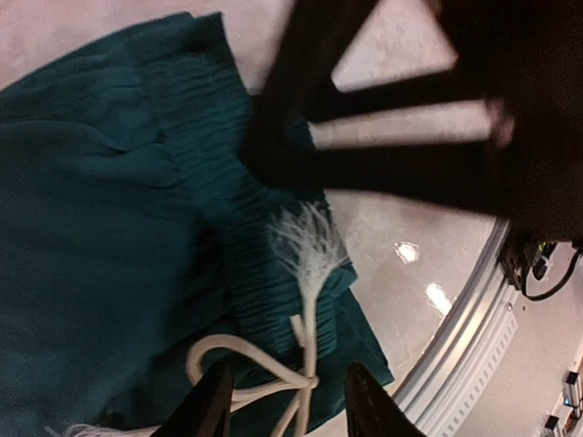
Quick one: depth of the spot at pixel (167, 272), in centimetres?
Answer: The camera is 14.5 cm from the spot at pixel (167, 272).
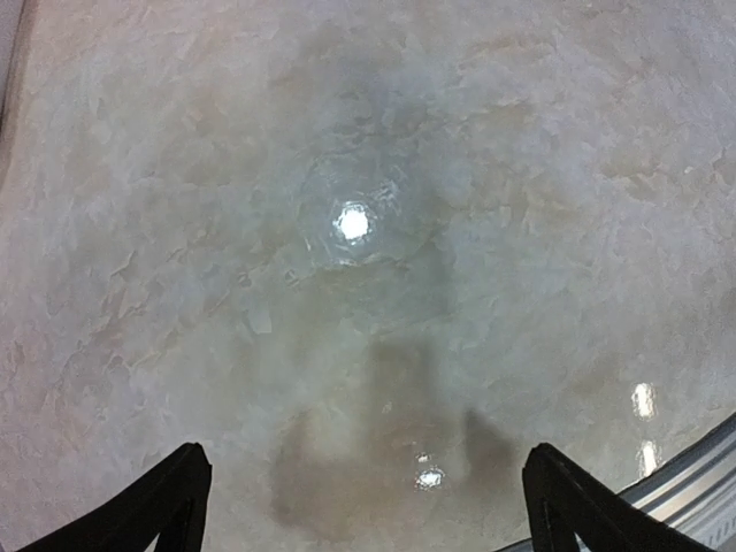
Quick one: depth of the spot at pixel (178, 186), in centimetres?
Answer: The camera is 22.6 cm from the spot at pixel (178, 186).
